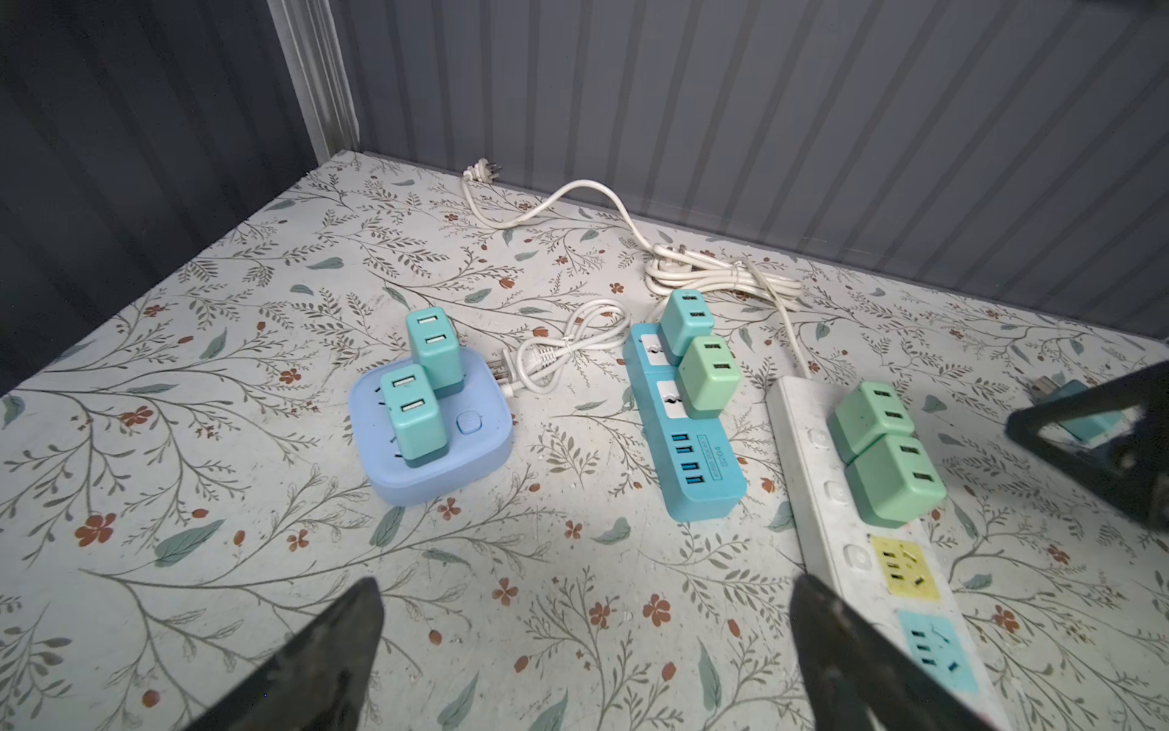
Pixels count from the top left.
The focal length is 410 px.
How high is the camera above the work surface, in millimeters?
approximately 273 millimetres
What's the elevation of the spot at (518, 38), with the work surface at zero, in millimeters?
approximately 145 millimetres
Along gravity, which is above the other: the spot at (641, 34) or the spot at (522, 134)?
the spot at (641, 34)
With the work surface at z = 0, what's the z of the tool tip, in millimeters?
approximately 170 millimetres
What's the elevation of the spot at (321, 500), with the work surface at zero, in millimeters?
approximately 0 millimetres
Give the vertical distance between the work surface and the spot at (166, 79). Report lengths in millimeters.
approximately 107 millimetres
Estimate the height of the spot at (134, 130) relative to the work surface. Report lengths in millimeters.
approximately 83 millimetres
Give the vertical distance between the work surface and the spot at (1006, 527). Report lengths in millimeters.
approximately 0 millimetres
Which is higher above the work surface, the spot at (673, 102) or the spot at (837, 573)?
the spot at (673, 102)
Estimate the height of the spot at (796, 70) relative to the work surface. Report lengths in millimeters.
approximately 173 millimetres
